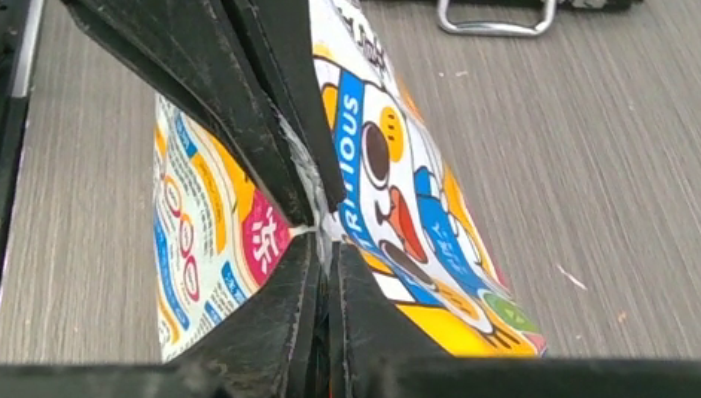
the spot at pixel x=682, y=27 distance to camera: 60 centimetres
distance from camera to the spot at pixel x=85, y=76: 48 centimetres
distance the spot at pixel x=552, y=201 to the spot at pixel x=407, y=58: 16 centimetres
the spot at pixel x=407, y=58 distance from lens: 53 centimetres
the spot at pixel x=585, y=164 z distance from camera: 50 centimetres
